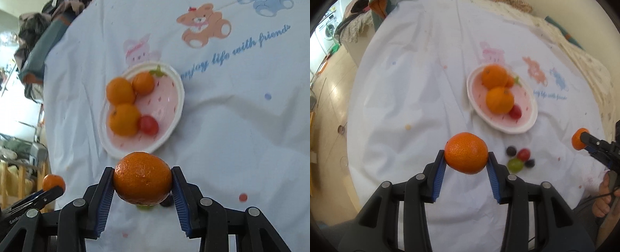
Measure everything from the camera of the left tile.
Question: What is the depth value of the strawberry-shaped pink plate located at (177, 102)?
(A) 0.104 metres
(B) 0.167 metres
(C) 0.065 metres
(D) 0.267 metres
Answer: (D) 0.267 metres

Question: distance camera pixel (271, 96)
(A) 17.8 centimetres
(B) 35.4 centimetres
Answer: (A) 17.8 centimetres

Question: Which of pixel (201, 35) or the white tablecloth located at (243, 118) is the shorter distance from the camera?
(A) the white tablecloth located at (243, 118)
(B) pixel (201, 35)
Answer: (A) the white tablecloth located at (243, 118)

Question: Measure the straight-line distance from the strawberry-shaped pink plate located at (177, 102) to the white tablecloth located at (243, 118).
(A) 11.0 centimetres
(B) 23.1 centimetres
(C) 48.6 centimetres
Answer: (A) 11.0 centimetres

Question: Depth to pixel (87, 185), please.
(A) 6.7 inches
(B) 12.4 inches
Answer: (B) 12.4 inches

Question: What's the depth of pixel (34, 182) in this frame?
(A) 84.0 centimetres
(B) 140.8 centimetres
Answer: (B) 140.8 centimetres

